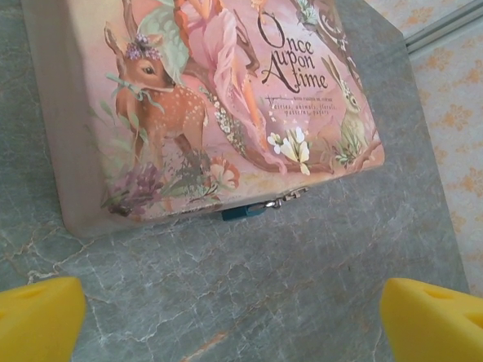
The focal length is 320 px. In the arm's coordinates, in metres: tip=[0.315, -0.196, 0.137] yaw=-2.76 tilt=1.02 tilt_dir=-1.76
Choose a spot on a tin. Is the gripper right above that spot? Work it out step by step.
Tin: pixel (215, 83)
Where the gripper would land: (92, 293)
Gap right in the picture ~ 0.023 m
Gap up in the picture ~ 0.106 m
Picture right, in the arm's axes = (cos(yaw), sin(yaw)) = (cos(-2.76), sin(-2.76)) = (-0.928, -0.372)
Picture up, in the arm's axes = (-sin(yaw), cos(yaw)) = (0.372, -0.928)
Move = gap right * picture right + gap up * picture up = 0.023 * (-0.928, -0.372) + 0.106 * (0.372, -0.928) = (0.018, -0.107) m
Goal = tip + move = (0.315, -0.196) + (0.018, -0.107) = (0.333, -0.303) m
Distance to move = sqrt(0.018**2 + (-0.107)**2) = 0.109 m
Lined up (within 0.02 m)? 0.109 >= 0.02, so no
